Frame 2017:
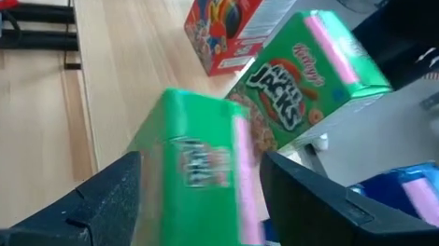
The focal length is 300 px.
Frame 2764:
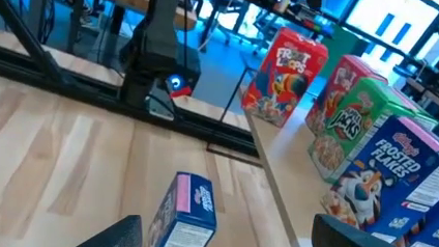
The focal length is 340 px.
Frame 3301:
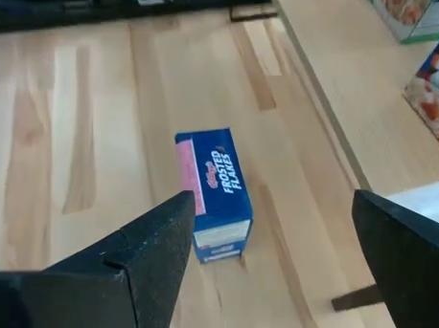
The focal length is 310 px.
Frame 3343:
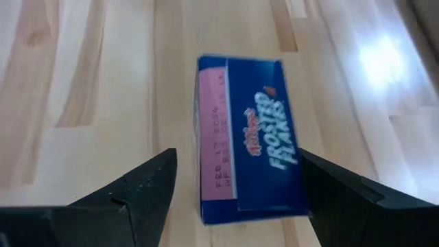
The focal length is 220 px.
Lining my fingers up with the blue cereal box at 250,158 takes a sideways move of 0.2 centimetres right.
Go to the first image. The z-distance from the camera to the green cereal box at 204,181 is 10.9 centimetres.
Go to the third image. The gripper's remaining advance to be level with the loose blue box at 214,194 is 8.2 centimetres.
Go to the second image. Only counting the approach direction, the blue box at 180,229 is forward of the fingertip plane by 18.7 centimetres.
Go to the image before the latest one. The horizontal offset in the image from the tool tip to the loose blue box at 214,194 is 3.4 centimetres left.
